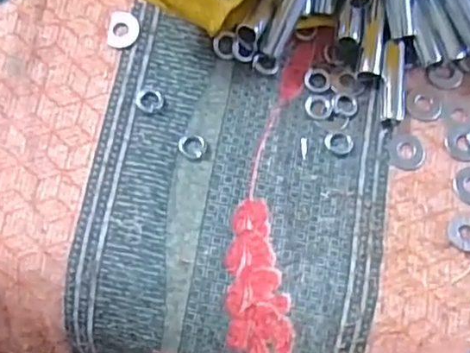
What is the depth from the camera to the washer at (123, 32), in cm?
28.3
